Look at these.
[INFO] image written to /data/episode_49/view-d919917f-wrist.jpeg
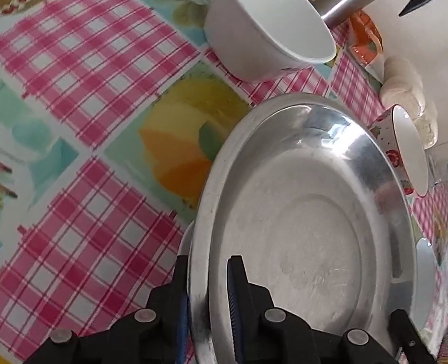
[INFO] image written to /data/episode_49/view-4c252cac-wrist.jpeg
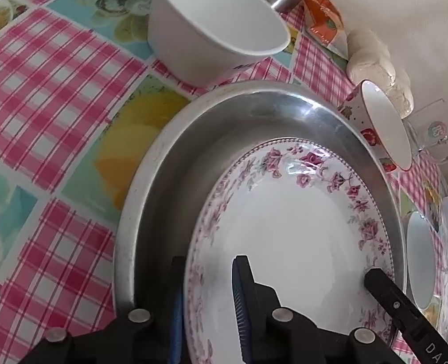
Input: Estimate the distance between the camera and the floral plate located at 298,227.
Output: 17.7 cm
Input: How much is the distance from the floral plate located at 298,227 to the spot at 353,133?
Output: 9.0 cm
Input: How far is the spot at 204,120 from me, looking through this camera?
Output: 13.0 cm
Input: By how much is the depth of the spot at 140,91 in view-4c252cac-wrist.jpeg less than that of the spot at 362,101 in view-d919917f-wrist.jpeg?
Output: 15.6 cm
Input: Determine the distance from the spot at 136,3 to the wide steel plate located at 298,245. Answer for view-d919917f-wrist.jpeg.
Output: 22.9 cm
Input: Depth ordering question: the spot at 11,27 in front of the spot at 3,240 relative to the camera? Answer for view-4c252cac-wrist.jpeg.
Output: no
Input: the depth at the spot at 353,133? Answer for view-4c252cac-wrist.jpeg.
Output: 19.8 cm
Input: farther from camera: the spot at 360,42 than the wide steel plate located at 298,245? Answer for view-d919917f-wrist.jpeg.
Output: yes
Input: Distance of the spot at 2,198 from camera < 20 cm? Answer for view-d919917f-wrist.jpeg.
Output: yes
